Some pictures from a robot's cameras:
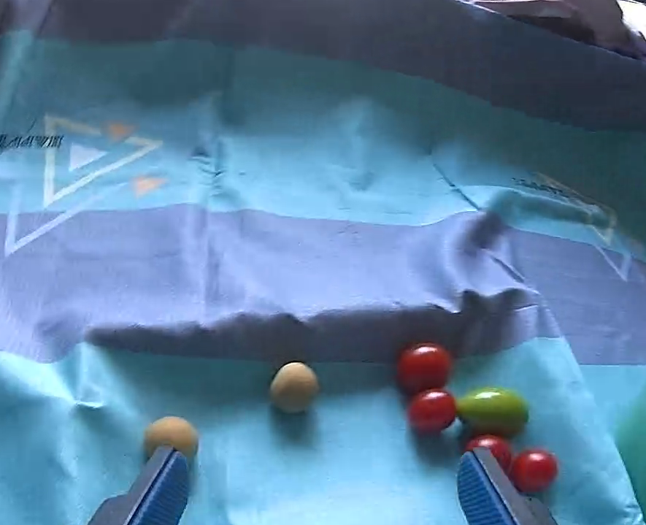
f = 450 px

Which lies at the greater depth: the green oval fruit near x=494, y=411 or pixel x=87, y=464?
green oval fruit near x=494, y=411
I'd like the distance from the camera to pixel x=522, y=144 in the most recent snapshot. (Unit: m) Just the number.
0.555
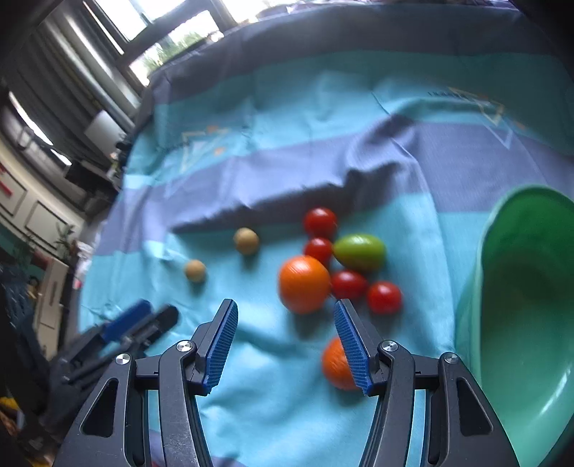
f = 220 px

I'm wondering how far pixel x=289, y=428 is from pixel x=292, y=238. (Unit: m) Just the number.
0.181
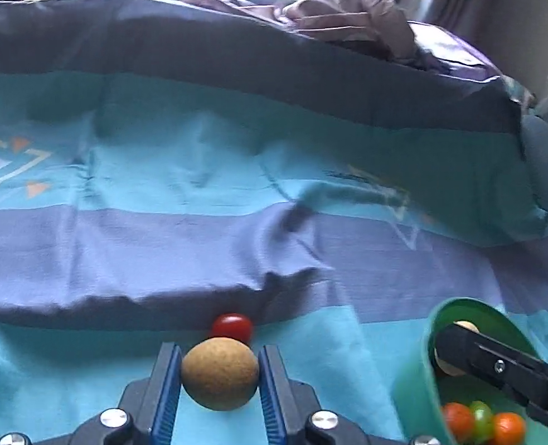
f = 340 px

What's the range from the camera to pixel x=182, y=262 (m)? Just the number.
0.294
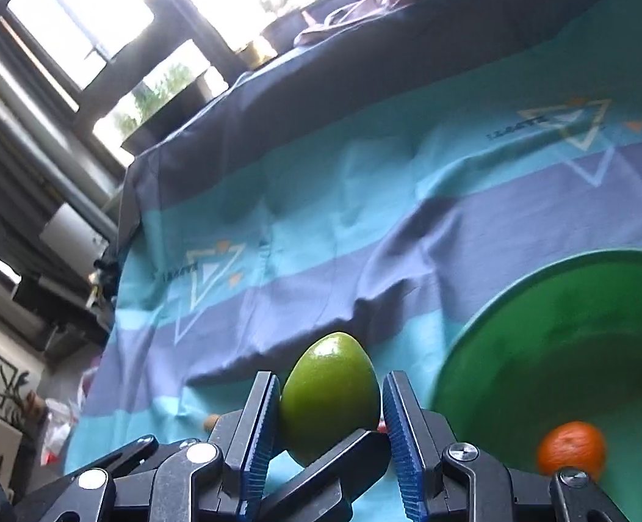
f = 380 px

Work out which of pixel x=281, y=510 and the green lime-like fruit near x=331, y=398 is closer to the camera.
pixel x=281, y=510
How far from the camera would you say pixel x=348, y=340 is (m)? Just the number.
0.118
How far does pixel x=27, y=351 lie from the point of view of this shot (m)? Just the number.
1.860
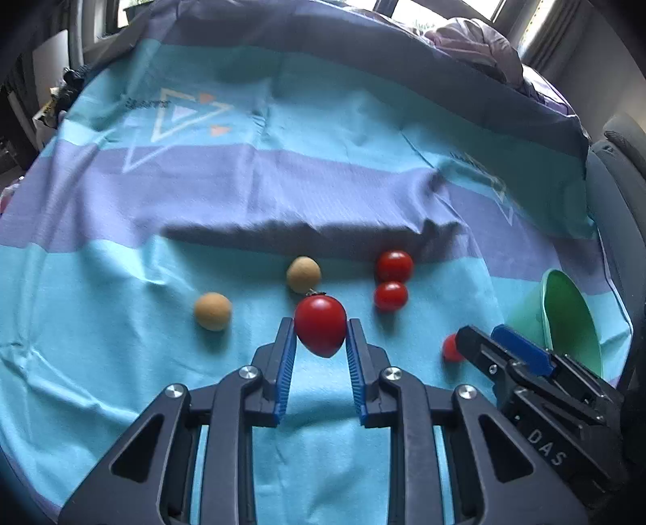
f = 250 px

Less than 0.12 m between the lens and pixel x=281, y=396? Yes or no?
yes
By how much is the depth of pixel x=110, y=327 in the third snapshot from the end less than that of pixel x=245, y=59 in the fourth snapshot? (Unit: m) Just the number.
0.950
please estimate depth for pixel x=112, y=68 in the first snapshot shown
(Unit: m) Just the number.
0.425
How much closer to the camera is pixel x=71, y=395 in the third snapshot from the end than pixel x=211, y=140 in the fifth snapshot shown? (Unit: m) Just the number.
0.074
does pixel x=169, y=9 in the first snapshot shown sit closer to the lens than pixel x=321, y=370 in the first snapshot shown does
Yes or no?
no
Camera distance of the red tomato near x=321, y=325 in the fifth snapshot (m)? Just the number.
0.113
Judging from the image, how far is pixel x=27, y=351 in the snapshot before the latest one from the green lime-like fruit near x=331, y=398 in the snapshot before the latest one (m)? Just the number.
2.660
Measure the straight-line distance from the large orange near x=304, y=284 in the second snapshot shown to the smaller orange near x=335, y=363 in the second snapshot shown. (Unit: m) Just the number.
0.062
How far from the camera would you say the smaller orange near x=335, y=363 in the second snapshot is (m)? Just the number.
0.134
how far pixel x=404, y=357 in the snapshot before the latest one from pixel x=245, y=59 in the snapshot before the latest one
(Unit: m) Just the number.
1.229
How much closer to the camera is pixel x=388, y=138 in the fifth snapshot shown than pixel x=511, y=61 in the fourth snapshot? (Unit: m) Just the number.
0.090
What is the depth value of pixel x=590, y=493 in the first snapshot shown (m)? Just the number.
0.195
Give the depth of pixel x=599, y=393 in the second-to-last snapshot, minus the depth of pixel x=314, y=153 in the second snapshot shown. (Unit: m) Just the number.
-0.093
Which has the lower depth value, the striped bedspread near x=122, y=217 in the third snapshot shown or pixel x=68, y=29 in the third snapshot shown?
striped bedspread near x=122, y=217 in the third snapshot shown
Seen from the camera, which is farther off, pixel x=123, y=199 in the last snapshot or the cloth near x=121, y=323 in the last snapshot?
pixel x=123, y=199 in the last snapshot
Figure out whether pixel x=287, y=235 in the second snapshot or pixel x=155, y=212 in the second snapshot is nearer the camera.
pixel x=287, y=235 in the second snapshot
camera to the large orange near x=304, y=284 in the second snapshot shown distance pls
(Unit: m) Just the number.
0.160
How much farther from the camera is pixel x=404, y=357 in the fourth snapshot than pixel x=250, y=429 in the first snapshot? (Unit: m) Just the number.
0.058
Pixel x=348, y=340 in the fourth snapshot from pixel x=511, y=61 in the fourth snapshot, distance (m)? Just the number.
0.533
